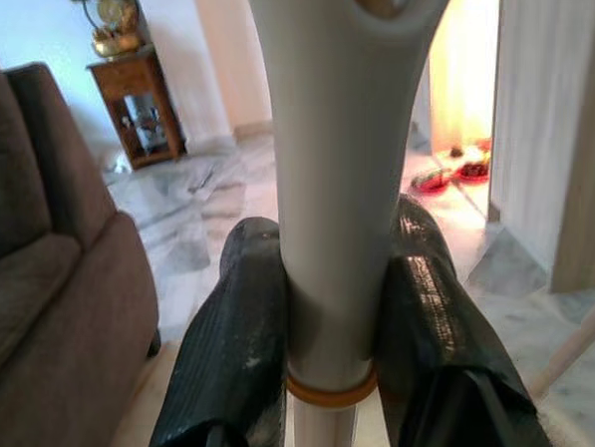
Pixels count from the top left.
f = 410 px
[request] What's the camera depth reading for the broom handle at 334,179 in millimetres? Use a full sentence.
[reply] Relative to the camera, the broom handle at 334,179 sits at a depth of 61 mm.
[request] Between the spot at pixel 12,121 and the spot at pixel 475,267, which is further from where the shot was taken? Use a full sentence.
[reply] Of the spot at pixel 475,267 and the spot at pixel 12,121, the more remote from the camera is the spot at pixel 475,267.
[request] What distance separates the spot at pixel 586,110 from the camera in millimetres? Use a full sentence.
[reply] The spot at pixel 586,110 lies at roughly 829 mm from the camera.
[request] what is distance between the broom handle at 334,179 and the spot at pixel 519,57
Report lengths in millimetres. Use a full sentence.
[reply] As the crow flies, the broom handle at 334,179 to the spot at pixel 519,57 is 1201 mm.
[request] How far away does the spot at pixel 333,264 sit from the point where this was shot in millimetres? Use a full sentence.
[reply] The range from the camera to the spot at pixel 333,264 is 69 mm.
[request] Please verify whether the lens is less than 500 mm from the spot at pixel 543,232.
[reply] No
[request] How far away from the viewer does the spot at pixel 519,57 sit in millimetres? Use a full sentence.
[reply] The estimated depth of the spot at pixel 519,57 from the camera is 1031 mm.
[request] The spot at pixel 543,232 from the spot at pixel 586,110, distance in millimetres? Use a full sentence.
[reply] distance from the spot at pixel 543,232 to the spot at pixel 586,110 is roughly 355 mm
